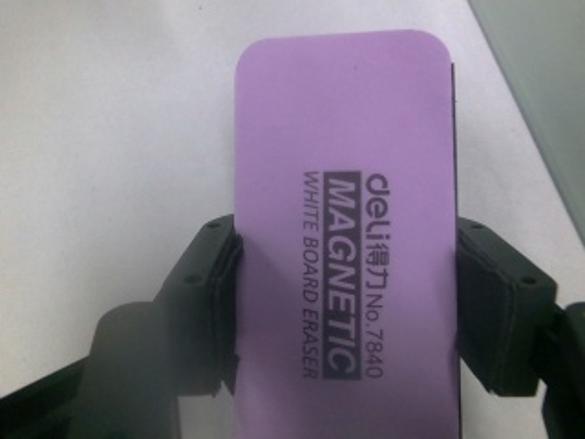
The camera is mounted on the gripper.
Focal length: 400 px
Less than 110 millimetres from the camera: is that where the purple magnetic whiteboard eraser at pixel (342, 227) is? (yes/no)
Yes.

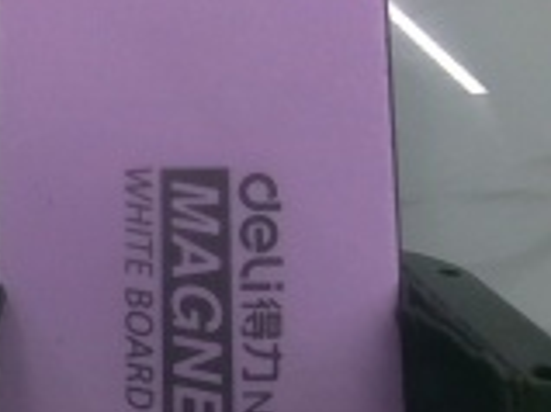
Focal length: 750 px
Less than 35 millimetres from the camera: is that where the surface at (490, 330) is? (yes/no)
No.

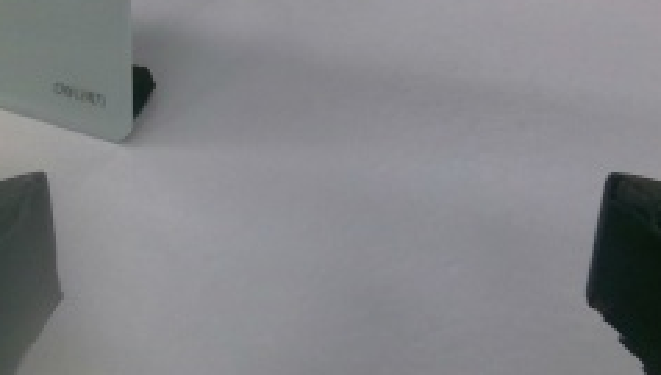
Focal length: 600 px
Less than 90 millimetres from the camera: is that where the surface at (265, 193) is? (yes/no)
No.

